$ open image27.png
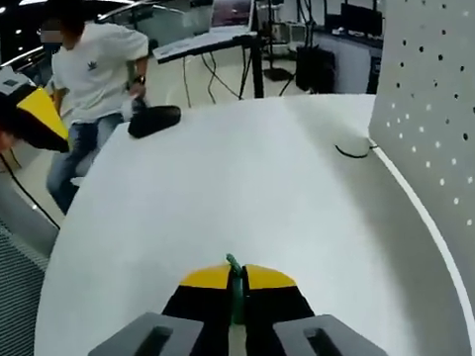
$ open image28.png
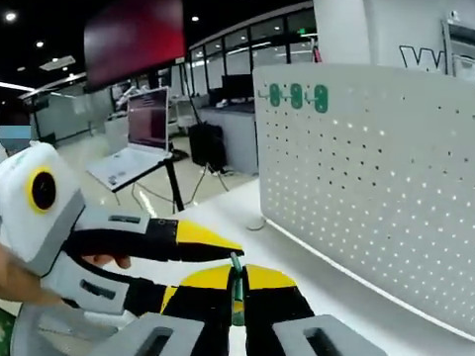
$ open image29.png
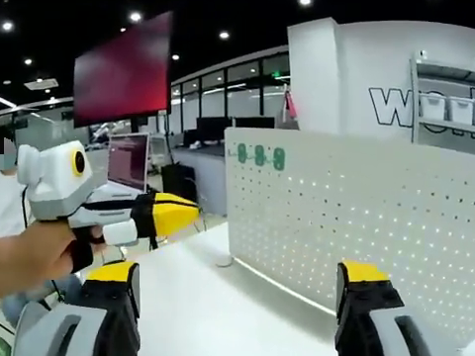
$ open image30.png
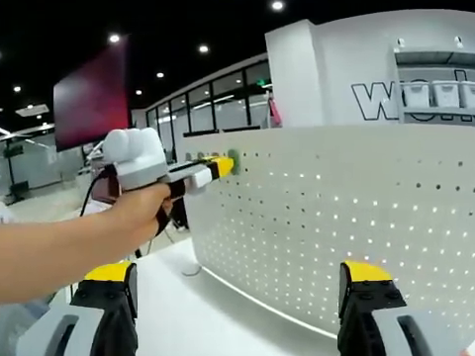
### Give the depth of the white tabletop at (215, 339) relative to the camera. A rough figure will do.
0.32 m

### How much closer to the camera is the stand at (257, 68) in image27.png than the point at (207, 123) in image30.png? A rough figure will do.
4.25 m

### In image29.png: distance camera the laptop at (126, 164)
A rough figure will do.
0.80 m

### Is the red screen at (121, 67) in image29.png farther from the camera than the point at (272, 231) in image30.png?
Yes

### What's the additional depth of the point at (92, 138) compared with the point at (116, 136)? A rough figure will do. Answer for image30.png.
0.41 m

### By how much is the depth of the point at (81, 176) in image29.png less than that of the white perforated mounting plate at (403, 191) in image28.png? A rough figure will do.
0.05 m

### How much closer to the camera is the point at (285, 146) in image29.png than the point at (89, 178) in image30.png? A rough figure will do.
2.88 m

